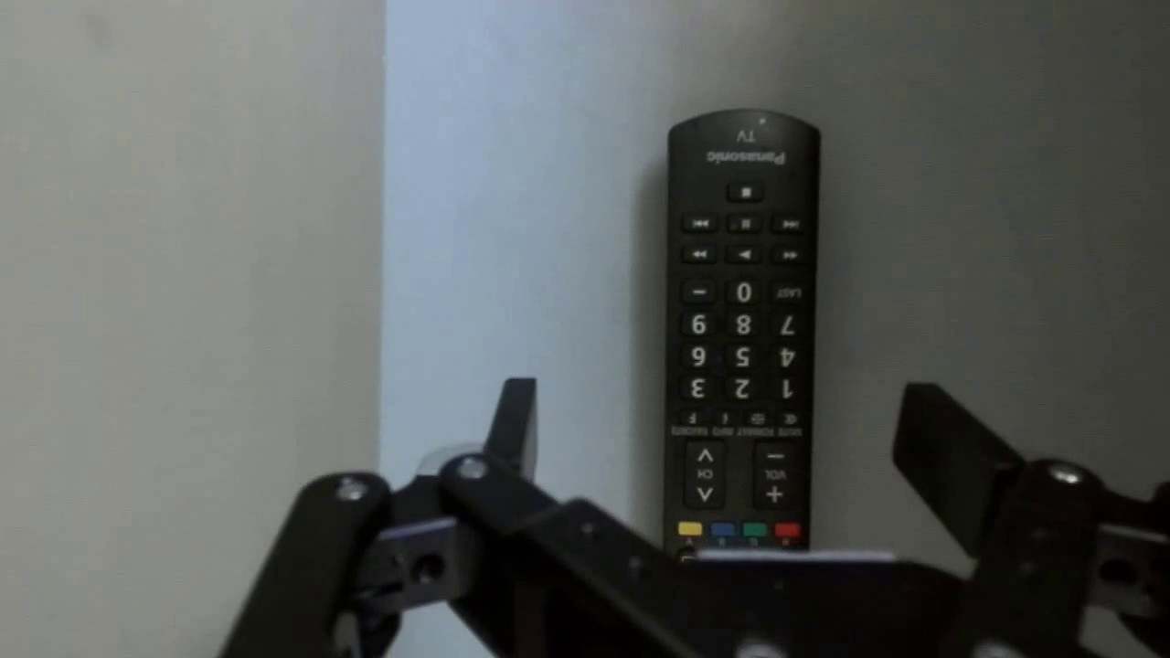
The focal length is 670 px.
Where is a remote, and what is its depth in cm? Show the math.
Location: (745, 152)
Opposite edges: (667, 333), (813, 337)
Size in pixels = √((813 - 667)² + (337 - 333)²) = 146 px
True size ≈ 4.9 cm
Depth = focal length × true size / size in pixels = 670 × 4.9 / 146 = 22.5 cm
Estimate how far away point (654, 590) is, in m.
0.079
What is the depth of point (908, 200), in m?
0.242
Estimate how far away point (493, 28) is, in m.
0.237
